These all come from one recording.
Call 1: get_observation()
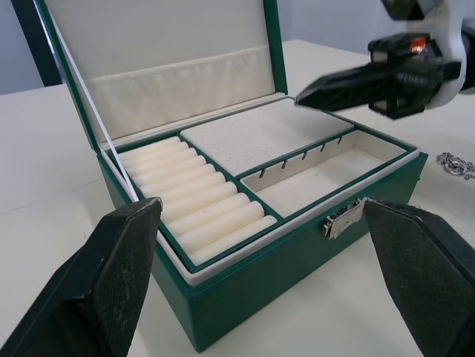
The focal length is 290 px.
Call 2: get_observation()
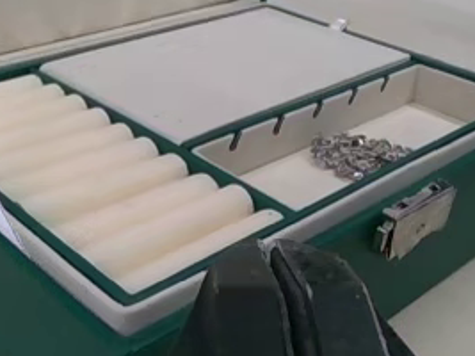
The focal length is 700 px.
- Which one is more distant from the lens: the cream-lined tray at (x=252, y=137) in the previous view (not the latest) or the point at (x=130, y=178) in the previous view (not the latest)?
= cream-lined tray at (x=252, y=137) in the previous view (not the latest)
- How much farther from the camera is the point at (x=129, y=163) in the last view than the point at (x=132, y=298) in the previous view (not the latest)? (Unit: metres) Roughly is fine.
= 0.16
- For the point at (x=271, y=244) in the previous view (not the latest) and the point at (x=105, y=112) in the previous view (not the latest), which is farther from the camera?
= point at (x=105, y=112) in the previous view (not the latest)
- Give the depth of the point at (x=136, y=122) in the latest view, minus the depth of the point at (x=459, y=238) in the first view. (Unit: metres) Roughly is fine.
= 0.19
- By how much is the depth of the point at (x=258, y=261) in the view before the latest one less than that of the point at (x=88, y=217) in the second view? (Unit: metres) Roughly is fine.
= 0.04
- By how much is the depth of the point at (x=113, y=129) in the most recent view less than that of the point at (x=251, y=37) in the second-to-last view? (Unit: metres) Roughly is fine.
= 0.08
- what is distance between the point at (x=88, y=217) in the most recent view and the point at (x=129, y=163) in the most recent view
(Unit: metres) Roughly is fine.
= 0.04
